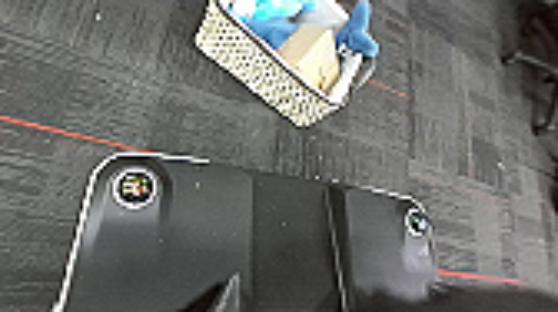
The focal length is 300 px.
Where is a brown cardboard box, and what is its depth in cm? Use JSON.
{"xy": [307, 51], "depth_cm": 70.5}
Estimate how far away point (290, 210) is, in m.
0.554
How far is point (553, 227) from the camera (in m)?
1.460
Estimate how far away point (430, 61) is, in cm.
126.8
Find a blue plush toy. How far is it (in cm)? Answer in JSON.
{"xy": [353, 38], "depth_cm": 80.5}
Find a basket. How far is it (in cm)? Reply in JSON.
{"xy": [227, 41], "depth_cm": 71.5}
